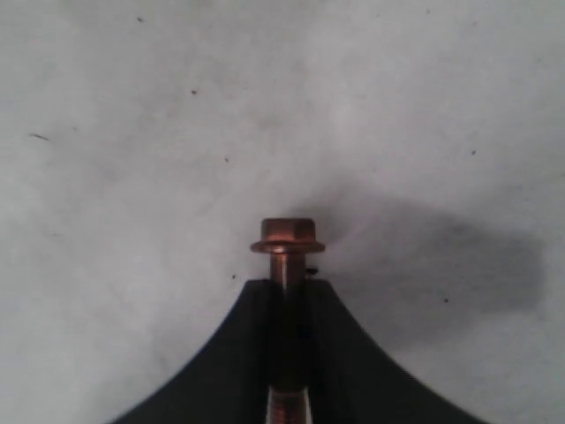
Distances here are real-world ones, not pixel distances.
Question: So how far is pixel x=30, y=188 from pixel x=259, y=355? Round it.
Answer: 0.10 meters

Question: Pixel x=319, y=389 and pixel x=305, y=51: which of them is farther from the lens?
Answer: Pixel x=305, y=51

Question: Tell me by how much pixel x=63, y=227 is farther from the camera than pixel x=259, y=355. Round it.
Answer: 0.06 meters

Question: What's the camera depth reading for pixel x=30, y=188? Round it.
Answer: 0.14 meters

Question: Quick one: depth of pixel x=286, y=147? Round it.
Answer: 0.14 meters

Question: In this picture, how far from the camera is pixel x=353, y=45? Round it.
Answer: 0.14 meters

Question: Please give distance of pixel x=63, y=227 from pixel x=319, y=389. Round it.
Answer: 0.10 meters

